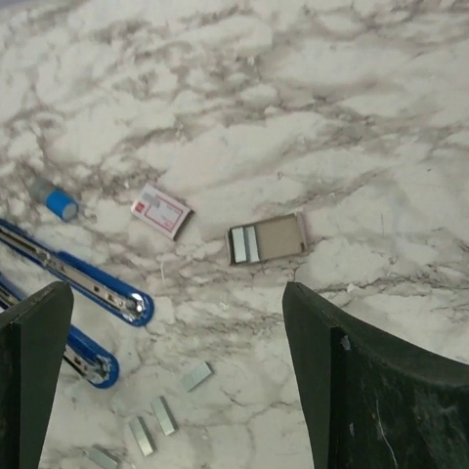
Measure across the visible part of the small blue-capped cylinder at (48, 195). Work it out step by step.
True span: about 7.2 cm
Opposite edges: (31, 184), (77, 214)
Apparent span = sqrt((77 - 31)^2 + (214 - 184)^2) = 55 px
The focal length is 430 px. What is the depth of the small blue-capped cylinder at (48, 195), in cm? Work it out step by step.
Distance = focal length * true span / apparent span = 430 * 7.2 / 55 = 56.3 cm
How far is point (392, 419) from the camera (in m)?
0.07
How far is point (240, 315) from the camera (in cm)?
41.4
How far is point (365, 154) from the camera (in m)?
0.41
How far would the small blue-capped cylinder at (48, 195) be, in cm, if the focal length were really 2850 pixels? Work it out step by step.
Distance = focal length * true span / apparent span = 2850 * 7.2 / 55 = 373.1 cm
